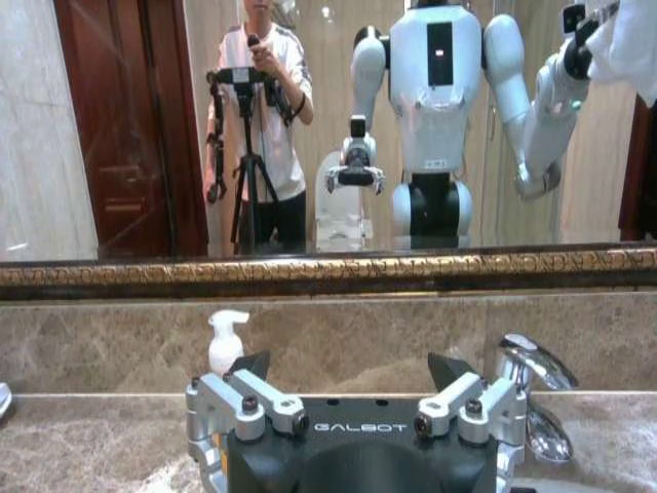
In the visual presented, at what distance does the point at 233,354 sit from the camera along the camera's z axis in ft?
1.365

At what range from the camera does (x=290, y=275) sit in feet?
1.626

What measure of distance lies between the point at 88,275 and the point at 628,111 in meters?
2.108

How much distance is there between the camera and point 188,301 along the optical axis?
524mm

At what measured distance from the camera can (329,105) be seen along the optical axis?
9.018 feet

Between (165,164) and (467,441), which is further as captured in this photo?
(165,164)

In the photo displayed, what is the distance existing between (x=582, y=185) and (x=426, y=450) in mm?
2220

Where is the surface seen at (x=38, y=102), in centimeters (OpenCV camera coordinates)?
(-82.8, -31.0, 95.1)

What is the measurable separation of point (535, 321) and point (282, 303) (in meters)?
0.367

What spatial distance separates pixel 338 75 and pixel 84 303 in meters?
2.475

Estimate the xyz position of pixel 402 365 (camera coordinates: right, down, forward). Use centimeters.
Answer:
(10.5, 13.1, 51.2)

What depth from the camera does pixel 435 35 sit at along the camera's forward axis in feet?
3.129

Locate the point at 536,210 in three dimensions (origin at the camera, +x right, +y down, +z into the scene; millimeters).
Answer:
(1357, -198, 2256)

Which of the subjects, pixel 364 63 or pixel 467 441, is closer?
pixel 467 441

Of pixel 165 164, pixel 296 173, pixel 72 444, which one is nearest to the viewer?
pixel 72 444

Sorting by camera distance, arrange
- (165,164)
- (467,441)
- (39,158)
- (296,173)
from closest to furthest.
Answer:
(467,441) → (39,158) → (296,173) → (165,164)

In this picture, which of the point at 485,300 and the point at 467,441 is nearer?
the point at 467,441

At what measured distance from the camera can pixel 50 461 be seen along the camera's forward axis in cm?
45.7

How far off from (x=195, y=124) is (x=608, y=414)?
1806 millimetres

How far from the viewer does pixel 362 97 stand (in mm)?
1022

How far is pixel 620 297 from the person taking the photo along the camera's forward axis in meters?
0.467

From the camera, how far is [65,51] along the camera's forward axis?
1.036 metres

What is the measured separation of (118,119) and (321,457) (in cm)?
200.2
